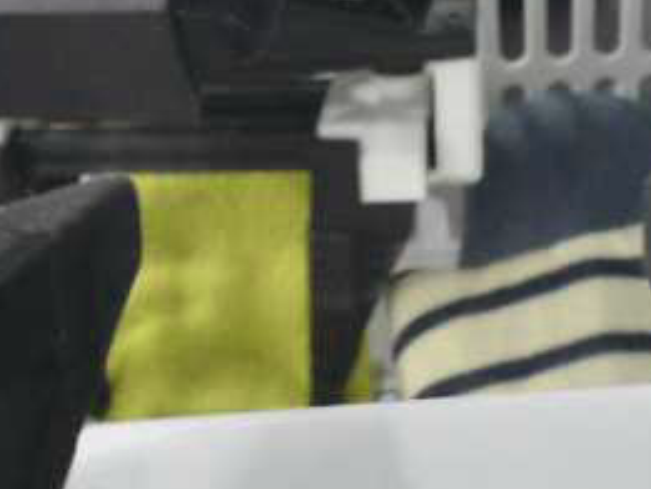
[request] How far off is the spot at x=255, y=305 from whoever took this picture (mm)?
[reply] Around 380mm.
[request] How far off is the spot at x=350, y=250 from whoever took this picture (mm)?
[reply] Around 370mm.
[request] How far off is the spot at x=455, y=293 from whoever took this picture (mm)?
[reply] Around 397mm.
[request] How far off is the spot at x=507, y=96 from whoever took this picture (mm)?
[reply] Around 482mm.
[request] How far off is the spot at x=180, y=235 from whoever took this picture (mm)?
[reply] Around 380mm.
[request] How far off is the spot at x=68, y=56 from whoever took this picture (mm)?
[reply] Around 310mm.
